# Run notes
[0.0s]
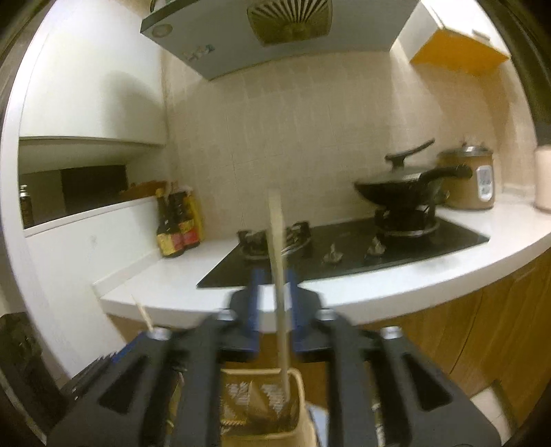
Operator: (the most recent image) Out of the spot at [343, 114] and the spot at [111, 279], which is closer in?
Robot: the spot at [111, 279]
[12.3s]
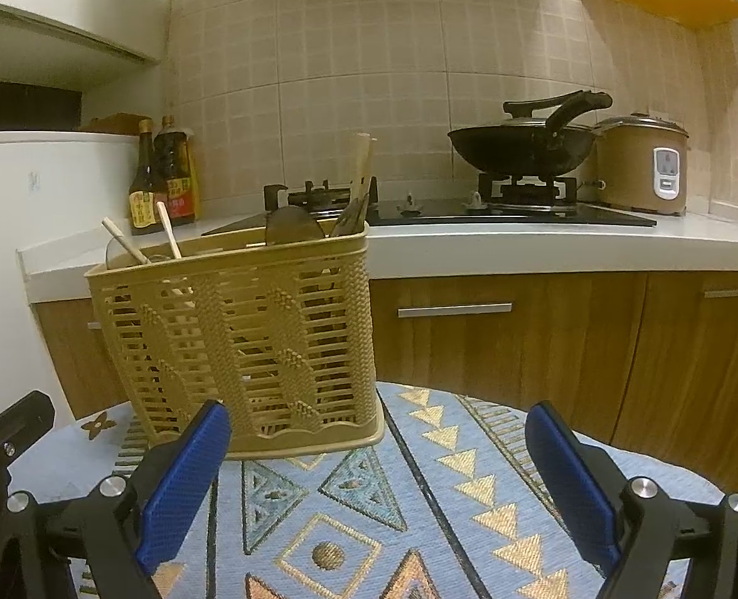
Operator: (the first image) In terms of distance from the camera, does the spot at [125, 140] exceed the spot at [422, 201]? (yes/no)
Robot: yes
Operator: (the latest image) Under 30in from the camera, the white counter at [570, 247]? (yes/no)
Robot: yes
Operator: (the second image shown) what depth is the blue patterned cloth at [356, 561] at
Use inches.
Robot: 6.7in
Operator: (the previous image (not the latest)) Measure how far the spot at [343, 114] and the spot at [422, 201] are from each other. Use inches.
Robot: 20.1in
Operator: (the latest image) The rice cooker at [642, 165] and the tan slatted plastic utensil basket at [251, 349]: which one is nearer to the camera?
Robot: the tan slatted plastic utensil basket
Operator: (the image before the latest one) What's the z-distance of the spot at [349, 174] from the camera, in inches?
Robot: 32.5in
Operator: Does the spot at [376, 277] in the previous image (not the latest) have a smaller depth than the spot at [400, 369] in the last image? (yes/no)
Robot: yes
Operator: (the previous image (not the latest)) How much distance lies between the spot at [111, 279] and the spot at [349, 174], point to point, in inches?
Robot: 38.1in
